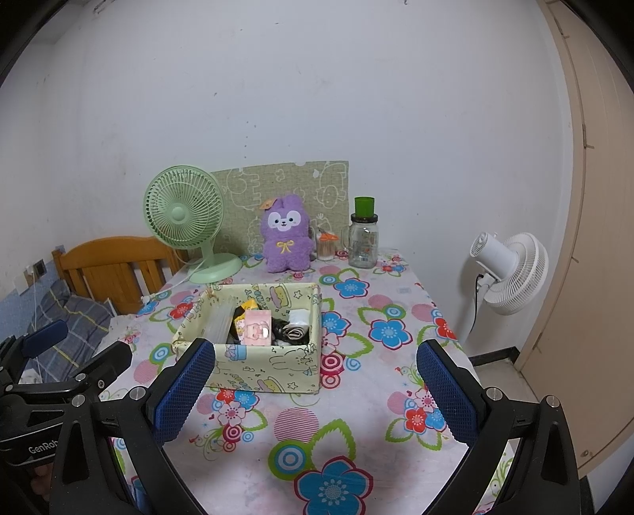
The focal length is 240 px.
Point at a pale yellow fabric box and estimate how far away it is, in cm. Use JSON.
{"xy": [270, 367], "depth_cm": 28.1}
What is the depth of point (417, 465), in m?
0.197
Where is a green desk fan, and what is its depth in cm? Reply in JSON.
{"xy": [184, 222], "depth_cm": 50.4}
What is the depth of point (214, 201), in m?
0.520
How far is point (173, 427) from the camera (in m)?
0.062
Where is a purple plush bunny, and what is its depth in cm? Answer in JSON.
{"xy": [286, 237], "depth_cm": 63.4}
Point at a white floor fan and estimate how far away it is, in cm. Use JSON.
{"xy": [507, 273], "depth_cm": 58.6}
